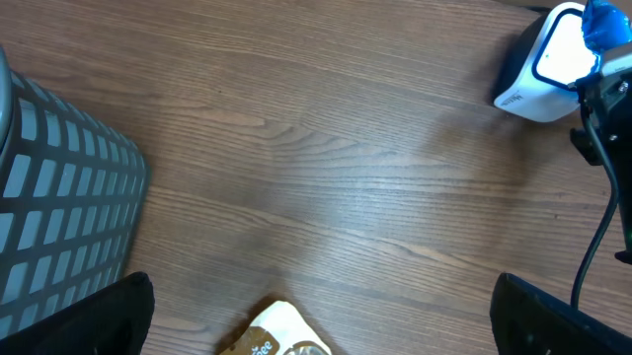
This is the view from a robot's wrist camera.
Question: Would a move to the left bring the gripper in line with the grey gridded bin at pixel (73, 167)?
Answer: Yes

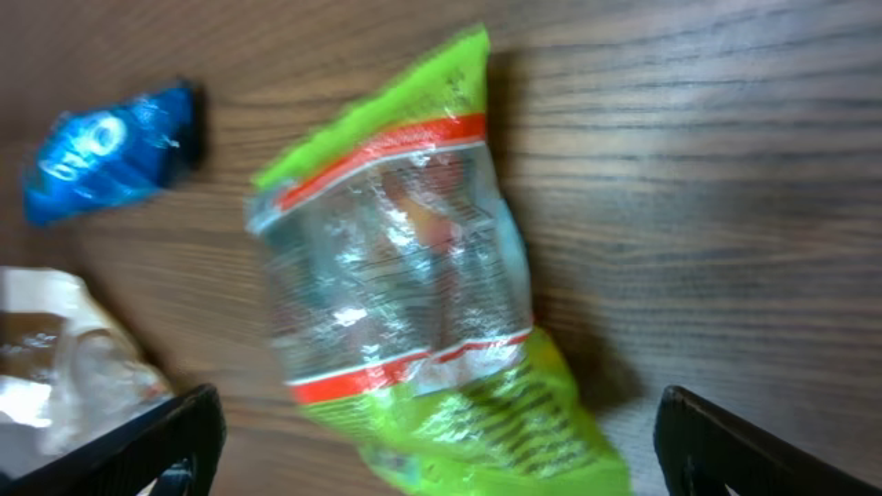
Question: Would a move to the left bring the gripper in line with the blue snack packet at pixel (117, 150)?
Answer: Yes

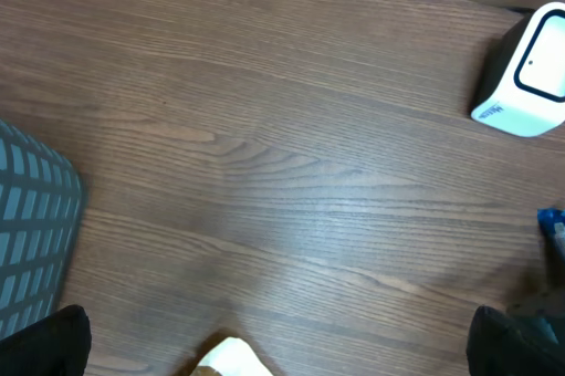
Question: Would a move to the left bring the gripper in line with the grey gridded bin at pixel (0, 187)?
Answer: Yes

